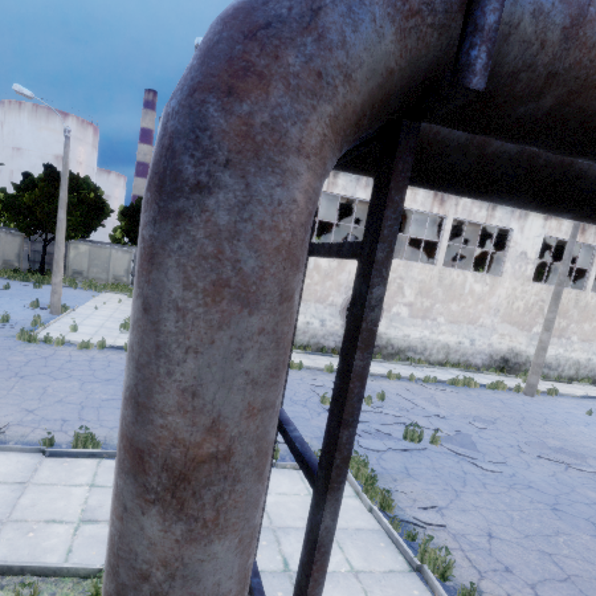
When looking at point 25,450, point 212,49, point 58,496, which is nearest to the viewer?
point 212,49

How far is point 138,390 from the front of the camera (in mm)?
1308

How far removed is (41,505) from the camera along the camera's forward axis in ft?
19.4

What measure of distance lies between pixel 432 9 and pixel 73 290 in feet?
109

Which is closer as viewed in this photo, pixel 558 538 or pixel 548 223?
pixel 558 538

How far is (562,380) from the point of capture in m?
26.2

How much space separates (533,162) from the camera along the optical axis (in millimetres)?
2731

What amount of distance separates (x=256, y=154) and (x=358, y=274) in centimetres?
69

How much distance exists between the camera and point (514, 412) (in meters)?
17.2

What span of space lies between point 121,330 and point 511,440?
15.9 metres

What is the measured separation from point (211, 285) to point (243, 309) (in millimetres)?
119

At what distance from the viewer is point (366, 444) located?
1076 cm

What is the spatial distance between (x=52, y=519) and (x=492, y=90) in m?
7.11

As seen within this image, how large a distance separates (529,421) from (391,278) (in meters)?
9.55

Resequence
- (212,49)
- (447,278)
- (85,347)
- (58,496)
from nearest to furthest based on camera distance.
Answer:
(212,49)
(58,496)
(85,347)
(447,278)

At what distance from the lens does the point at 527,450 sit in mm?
12793

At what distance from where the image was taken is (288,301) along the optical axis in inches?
54.9

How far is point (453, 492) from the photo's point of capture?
30.2 ft

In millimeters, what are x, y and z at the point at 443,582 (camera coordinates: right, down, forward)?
(2127, 4224, 6163)

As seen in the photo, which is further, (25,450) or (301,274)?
(25,450)

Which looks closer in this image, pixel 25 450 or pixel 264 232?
pixel 264 232

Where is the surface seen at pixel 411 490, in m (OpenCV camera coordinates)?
(2.33, 4.05, 8.79)

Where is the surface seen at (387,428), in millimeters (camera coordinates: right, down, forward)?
(2577, 3889, 12509)
